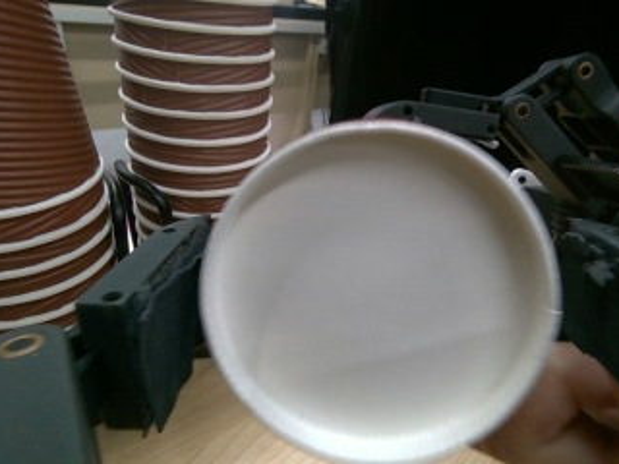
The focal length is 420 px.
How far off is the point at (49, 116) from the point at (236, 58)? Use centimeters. 9cm
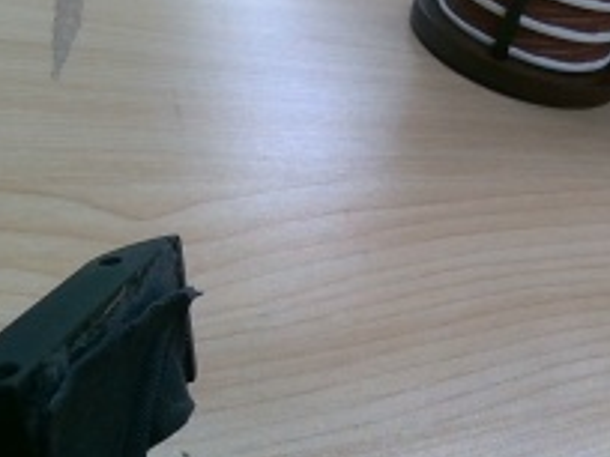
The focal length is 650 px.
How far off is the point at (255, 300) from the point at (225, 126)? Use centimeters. 7cm
